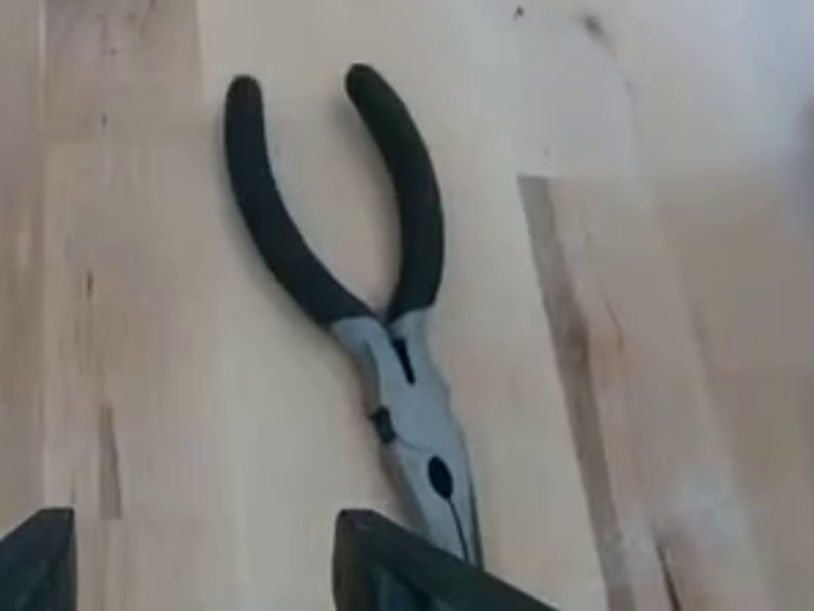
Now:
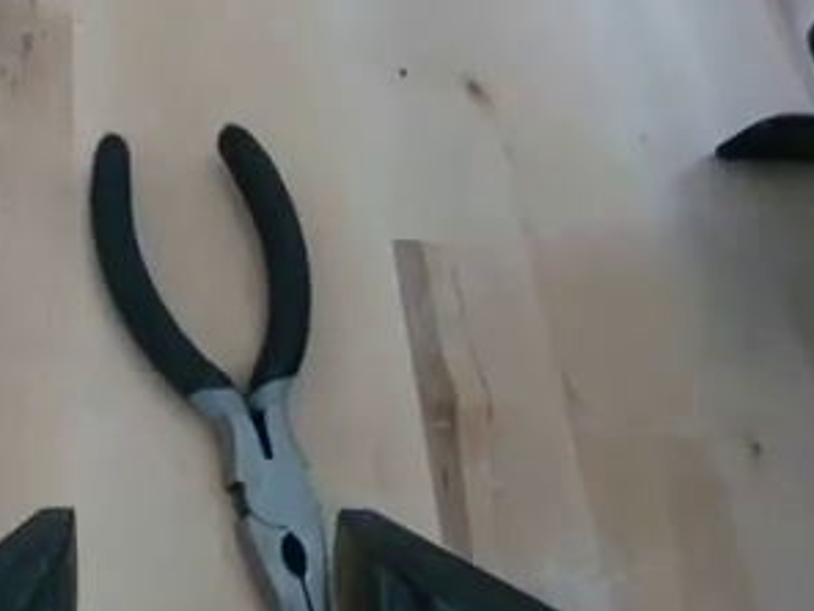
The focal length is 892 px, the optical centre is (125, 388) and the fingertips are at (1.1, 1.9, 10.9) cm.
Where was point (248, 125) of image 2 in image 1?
[375, 65]
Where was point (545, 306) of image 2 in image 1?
[673, 240]
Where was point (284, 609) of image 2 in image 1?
[433, 530]
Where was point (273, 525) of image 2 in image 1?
[418, 448]
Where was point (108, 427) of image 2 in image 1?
[251, 357]
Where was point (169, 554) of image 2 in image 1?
[316, 478]
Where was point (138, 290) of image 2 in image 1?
[276, 224]
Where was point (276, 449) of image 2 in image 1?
[418, 376]
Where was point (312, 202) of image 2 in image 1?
[440, 138]
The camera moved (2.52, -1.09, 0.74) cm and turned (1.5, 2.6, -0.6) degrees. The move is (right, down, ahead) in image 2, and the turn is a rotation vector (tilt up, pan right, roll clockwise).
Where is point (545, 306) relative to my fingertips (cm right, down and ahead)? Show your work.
Same point in image 1: (673, 240)
Lens distortion: small
Without the rotation = (673, 240) rotated by (-1.5, -2.6, 0.6) degrees = (618, 273)
Parallax in x = 618 - 545 = 73 px
Pixels from centre = 618 - 125 = 493 px
Depth = (focal length · move right - pixels from centre · move ahead) / parallax = (892 · 2.52 - 493 · 0.74) / 73 = (2247.84 - 364.82) / 73 = 1883.02 / 73 = 25.8 cm
Right of the camera = (x - centre x) · depth / focal length = (545 - 125) · 25.8 / 892 = 12.1 cm
Down from the camera = (y - centre y) · depth / focal length = (306 - 388) · 25.8 / 892 = -2.4 cm
Offset = (right, down, depth) - fingertips = (12.1, -2.4, 25.8) - (1.1, 1.9, 10.9) = (11.0, -4.3, 14.9) cm
Between the fingers? no
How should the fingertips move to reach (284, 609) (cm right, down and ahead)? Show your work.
Same point in image 1: (433, 530)
Lens distortion: small
Without the rotation = (433, 530) rotated by (-1.5, -2.6, 0.6) degrees = (388, 555)
Parallax in x = 388 - 284 = 104 px
Pixels from centre = 388 - 125 = 263 px
Depth = (focal length · move right - pixels from centre · move ahead) / parallax = (892 · 2.52 - 263 · 0.74) / 104 = (2247.84 - 194.62) / 104 = 2053.22 / 104 = 19.7 cm
Right of the camera = (x - centre x) · depth / focal length = (284 - 125) · 19.7 / 892 = 3.5 cm
Down from the camera = (y - centre y) · depth / focal length = (609 - 388) · 19.7 / 892 = 4.9 cm
Offset = (right, down, depth) - fingertips = (3.5, 4.9, 19.7) - (1.1, 1.9, 10.9) = (2.4, 3.0, 8.8) cm
Between the fingers? no
